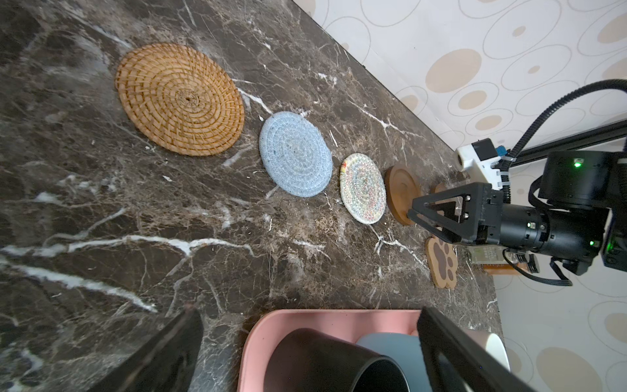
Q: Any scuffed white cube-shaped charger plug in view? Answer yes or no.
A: No.
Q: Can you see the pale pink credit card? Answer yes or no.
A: No.
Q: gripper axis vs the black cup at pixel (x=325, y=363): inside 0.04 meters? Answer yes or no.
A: No.
